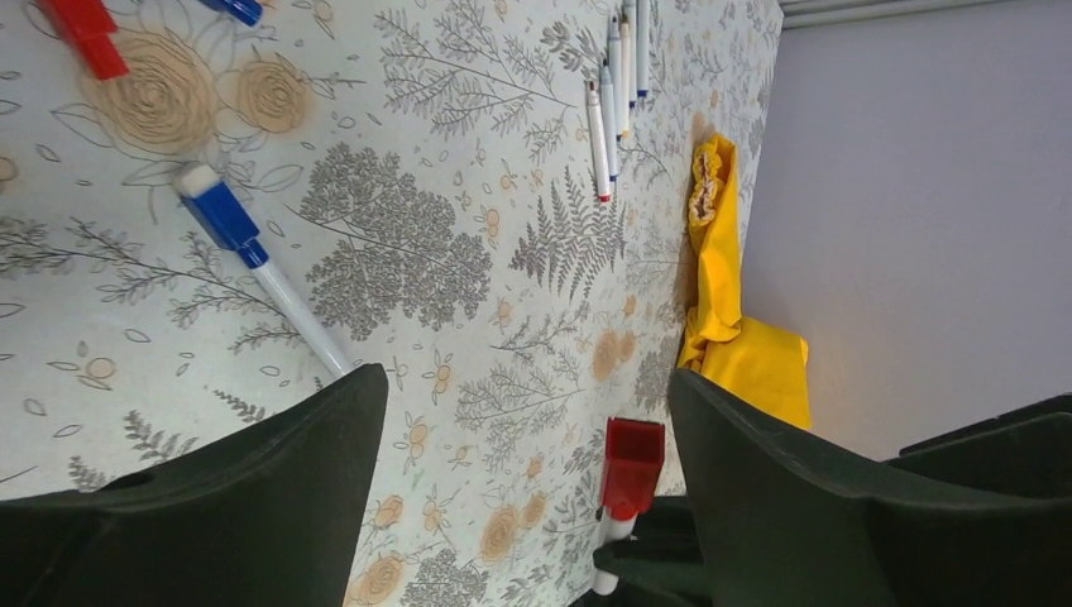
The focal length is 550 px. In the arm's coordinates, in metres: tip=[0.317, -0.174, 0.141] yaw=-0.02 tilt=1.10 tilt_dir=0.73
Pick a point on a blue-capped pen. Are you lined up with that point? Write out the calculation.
Blue-capped pen: at (253, 259)
Where the gripper would land, going straight down: (269, 313)
Gap right in the picture ≈ -0.008 m
Gap up in the picture ≈ 0.024 m
Picture right, in the arm's axes = (cos(yaw), sin(yaw)) = (cos(-0.02), sin(-0.02)) = (1.000, -0.020)
Picture up, in the arm's axes = (-sin(yaw), cos(yaw)) = (0.020, 1.000)
Move = gap right * picture right + gap up * picture up = -0.008 * (1.000, -0.020) + 0.024 * (0.020, 1.000) = (-0.008, 0.024) m
Target = tip + move = (0.317, -0.174) + (-0.008, 0.024) = (0.309, -0.150) m
Distance to move = sqrt((-0.008)^2 + 0.024^2) = 0.025 m
Lined up (within 0.02 m)? 0.025 >= 0.02, so no
